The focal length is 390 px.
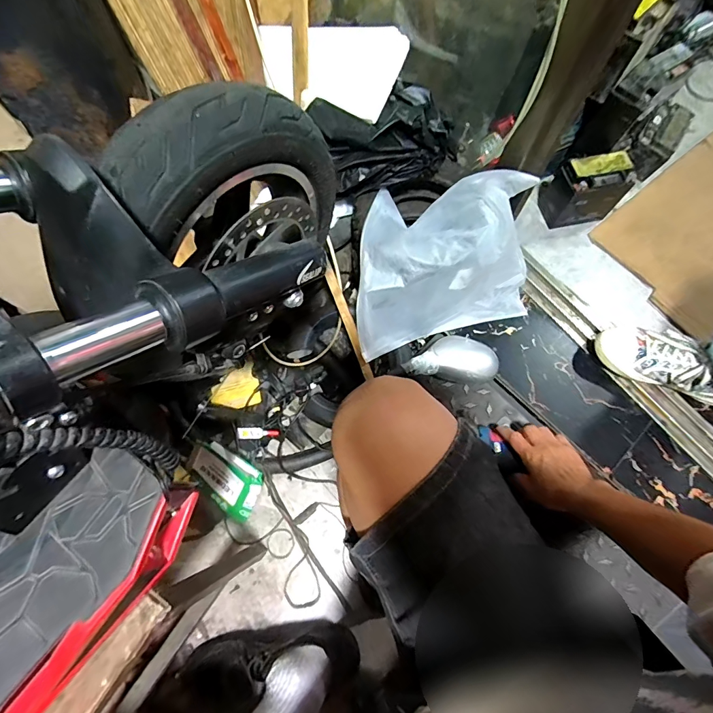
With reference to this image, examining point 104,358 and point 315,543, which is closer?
point 104,358

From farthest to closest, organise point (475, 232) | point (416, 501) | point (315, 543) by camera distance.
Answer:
1. point (315, 543)
2. point (475, 232)
3. point (416, 501)

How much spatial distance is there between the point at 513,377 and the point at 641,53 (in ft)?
2.01

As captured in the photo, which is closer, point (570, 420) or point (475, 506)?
point (475, 506)

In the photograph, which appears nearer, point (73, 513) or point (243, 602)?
point (73, 513)

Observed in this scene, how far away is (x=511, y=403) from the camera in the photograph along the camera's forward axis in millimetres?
767

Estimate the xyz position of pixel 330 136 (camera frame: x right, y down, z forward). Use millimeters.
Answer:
(-44, -380, 678)

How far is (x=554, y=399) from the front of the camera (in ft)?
2.51

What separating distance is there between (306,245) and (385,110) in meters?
0.50

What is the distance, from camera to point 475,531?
331mm

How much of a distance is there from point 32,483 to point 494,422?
69.8 cm

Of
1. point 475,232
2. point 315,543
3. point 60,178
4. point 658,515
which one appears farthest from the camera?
point 315,543

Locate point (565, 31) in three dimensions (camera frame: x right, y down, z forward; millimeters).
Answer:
(268, -416, 503)

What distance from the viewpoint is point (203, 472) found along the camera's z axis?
0.76 metres

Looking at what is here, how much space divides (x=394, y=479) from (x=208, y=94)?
0.30m

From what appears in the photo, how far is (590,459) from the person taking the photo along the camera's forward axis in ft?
2.40

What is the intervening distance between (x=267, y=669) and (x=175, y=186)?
26.44 inches

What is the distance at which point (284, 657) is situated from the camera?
1.991 ft

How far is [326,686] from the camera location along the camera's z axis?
0.59 meters

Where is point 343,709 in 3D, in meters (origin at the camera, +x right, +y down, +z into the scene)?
(-0.019, 0.528, 0.587)

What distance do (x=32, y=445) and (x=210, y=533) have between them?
59.8cm

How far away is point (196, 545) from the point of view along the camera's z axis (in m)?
0.74

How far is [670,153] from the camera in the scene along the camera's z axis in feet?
2.86
